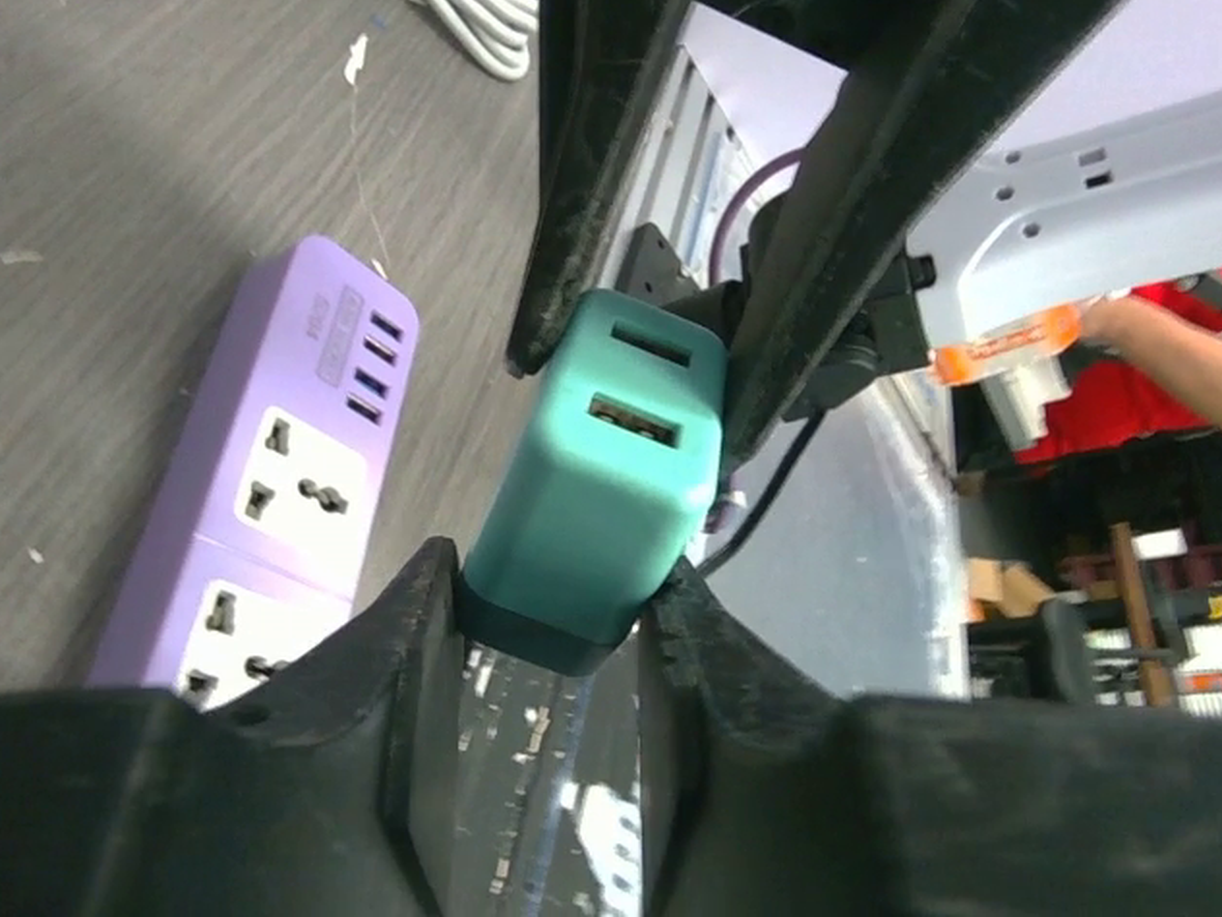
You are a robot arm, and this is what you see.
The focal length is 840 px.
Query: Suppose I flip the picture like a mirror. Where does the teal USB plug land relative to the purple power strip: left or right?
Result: left
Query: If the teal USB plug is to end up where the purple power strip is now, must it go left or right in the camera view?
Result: left
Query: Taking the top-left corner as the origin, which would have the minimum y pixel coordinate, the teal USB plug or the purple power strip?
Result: the purple power strip
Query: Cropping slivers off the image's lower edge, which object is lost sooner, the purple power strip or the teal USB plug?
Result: the teal USB plug
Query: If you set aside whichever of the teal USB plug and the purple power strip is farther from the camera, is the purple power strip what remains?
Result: no
